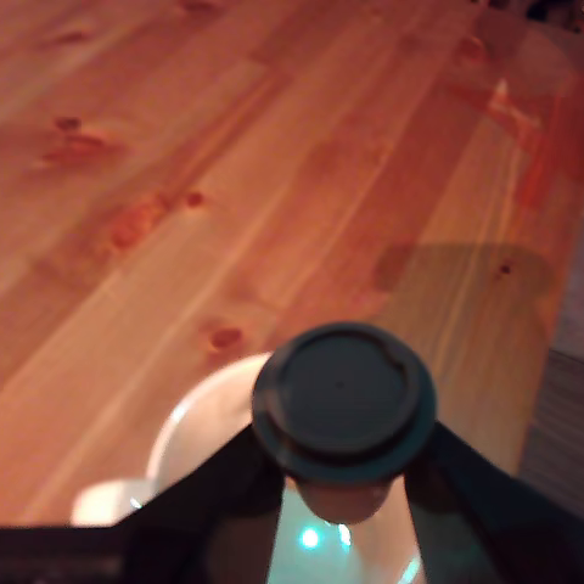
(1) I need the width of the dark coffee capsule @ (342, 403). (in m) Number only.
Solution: 0.03
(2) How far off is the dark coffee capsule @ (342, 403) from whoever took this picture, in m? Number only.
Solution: 0.10
